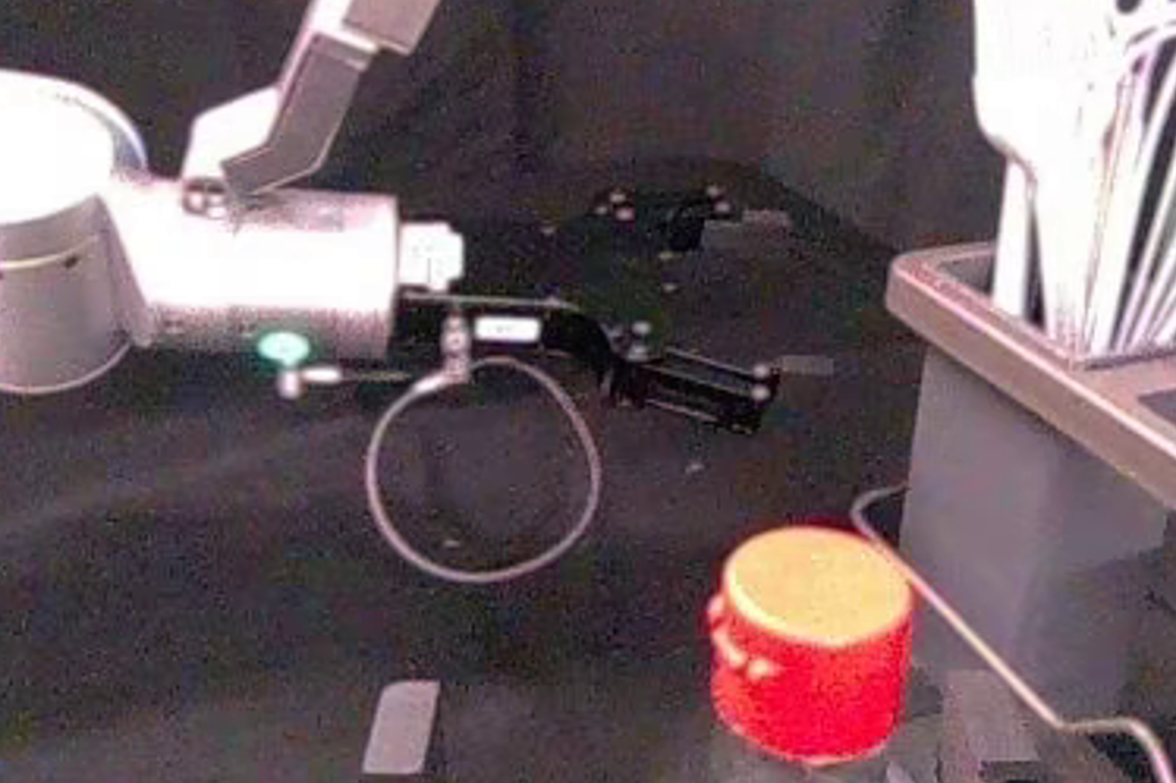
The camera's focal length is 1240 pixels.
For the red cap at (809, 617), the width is 0.028 metres.
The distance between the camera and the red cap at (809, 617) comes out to 0.180 metres.
